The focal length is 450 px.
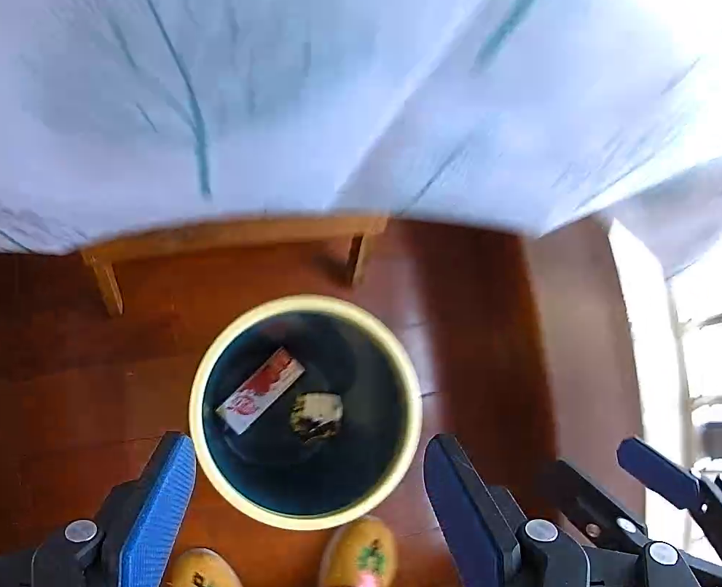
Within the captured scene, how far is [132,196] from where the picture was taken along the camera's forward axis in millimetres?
178

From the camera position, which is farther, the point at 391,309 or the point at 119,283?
the point at 391,309

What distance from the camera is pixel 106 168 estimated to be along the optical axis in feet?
0.502

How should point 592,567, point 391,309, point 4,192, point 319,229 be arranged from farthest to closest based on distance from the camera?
1. point 391,309
2. point 319,229
3. point 4,192
4. point 592,567

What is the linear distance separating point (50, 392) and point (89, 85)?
65.3 centimetres

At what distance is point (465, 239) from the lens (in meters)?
0.919

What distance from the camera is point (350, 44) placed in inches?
4.93

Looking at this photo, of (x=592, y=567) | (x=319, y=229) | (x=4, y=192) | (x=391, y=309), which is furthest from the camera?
(x=391, y=309)

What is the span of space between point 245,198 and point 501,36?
5.41 inches

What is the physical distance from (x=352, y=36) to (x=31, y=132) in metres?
0.112

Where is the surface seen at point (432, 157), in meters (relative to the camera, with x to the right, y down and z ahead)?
(0.035, -0.065, 0.205)

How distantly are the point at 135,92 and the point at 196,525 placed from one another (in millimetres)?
694

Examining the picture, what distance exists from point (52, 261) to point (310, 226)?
447 millimetres

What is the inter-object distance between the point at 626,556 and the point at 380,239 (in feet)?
2.595

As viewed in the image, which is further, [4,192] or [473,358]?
[473,358]

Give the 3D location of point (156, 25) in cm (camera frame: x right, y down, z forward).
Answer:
(-5.3, -7.6, 9.8)

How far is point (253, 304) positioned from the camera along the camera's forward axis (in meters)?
0.731

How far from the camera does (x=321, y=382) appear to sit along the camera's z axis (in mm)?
703

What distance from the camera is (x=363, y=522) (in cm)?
69.1

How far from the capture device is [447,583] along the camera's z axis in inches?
29.21

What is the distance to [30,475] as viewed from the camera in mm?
521

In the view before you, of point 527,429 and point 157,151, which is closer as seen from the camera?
point 157,151

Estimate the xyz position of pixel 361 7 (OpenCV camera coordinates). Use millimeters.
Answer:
(3, -84, 111)
